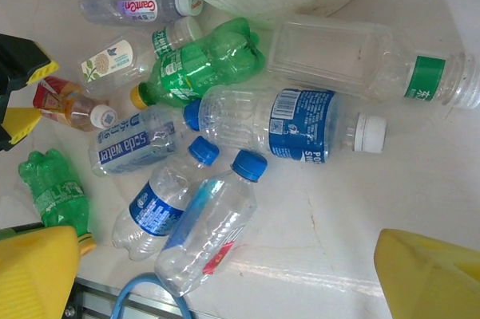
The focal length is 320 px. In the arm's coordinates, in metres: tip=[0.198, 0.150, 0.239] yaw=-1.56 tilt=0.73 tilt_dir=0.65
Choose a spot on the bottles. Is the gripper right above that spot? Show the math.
Bottles: pixel (288, 124)
Where the gripper would land: (339, 189)
Error right in the picture ~ -0.029 m
Error up in the picture ~ 0.055 m
Picture right, in the arm's axes = (cos(yaw), sin(yaw)) = (cos(-1.56), sin(-1.56)) = (0.011, -1.000)
Picture up, in the arm's axes = (-sin(yaw), cos(yaw)) = (1.000, 0.011)
Move = error right * picture right + error up * picture up = -0.029 * (0.011, -1.000) + 0.055 * (1.000, 0.011) = (0.055, 0.030) m
Goal = tip + move = (0.198, 0.150) + (0.055, 0.030) = (0.253, 0.180) m
Distance to move = sqrt(0.055**2 + 0.030**2) = 0.063 m
Lined up (within 0.02 m)? 0.063 >= 0.02, so no
